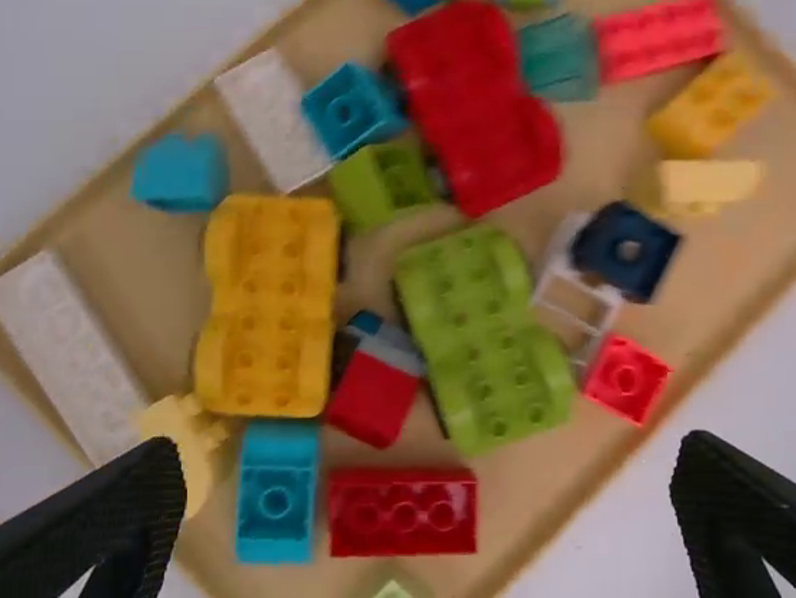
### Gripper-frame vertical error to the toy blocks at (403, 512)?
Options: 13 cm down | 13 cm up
13 cm down

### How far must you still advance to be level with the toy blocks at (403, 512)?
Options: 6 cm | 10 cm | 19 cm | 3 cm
10 cm

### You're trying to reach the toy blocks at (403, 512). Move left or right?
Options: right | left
left

